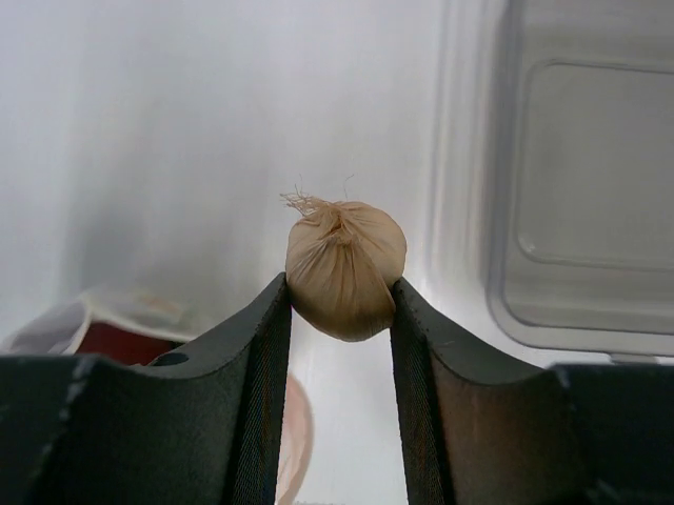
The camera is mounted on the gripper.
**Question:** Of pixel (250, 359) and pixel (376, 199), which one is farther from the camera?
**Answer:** pixel (376, 199)

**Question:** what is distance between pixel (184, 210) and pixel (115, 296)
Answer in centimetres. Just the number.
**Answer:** 9.8

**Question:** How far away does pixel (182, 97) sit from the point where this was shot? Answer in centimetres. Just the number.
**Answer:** 37.0

